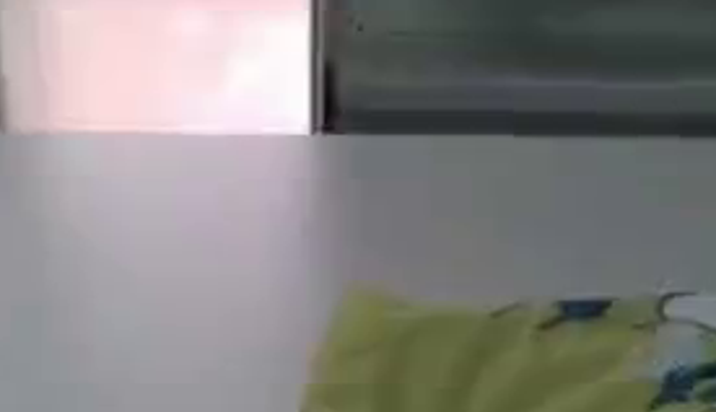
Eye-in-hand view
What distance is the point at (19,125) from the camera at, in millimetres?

around 1768 millimetres

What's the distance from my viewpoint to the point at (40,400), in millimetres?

around 272 millimetres

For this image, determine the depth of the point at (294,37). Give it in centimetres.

around 170.7 centimetres

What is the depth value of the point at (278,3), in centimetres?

around 168.9 centimetres

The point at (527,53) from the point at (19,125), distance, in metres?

around 1.055 metres

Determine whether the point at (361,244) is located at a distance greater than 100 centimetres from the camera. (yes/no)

no

